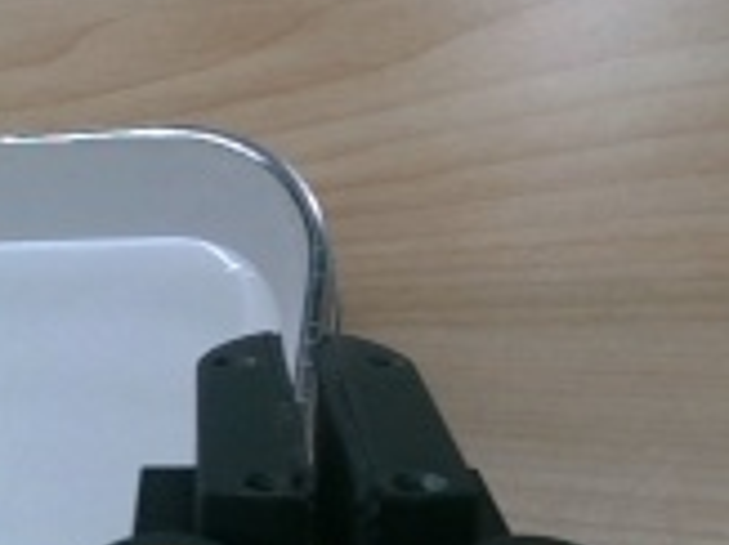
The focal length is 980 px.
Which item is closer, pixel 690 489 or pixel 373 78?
pixel 690 489

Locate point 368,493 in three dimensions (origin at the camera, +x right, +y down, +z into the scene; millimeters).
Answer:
(0, 17, 75)

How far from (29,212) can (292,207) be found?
0.056 meters

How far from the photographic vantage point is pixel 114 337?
0.160 meters

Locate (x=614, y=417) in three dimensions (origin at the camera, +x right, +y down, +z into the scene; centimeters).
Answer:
(3.6, 2.1, 14.7)

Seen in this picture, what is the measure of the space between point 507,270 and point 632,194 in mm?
26

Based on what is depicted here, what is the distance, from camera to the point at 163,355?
0.157 metres

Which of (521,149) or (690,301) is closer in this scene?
(690,301)

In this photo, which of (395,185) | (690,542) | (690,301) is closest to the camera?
(690,542)

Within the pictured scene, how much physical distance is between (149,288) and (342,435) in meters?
0.089

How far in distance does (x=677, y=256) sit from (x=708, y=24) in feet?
0.184

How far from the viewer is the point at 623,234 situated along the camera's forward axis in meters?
0.167

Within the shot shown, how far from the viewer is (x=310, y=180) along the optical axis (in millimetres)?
184

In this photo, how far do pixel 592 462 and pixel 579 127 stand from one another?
0.221 ft

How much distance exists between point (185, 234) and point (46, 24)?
0.089 metres

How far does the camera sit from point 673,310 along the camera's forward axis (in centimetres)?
15.7

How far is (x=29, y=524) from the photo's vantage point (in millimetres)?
134

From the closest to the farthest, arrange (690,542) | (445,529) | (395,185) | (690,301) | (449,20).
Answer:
(445,529) → (690,542) → (690,301) → (395,185) → (449,20)

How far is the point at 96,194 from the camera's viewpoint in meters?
0.165

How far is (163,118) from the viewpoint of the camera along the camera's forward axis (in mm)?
199

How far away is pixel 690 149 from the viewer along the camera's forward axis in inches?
6.99

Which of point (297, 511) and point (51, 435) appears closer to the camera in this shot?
point (297, 511)

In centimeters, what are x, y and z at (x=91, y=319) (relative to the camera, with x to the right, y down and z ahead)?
(-4.7, 0.8, 16.2)
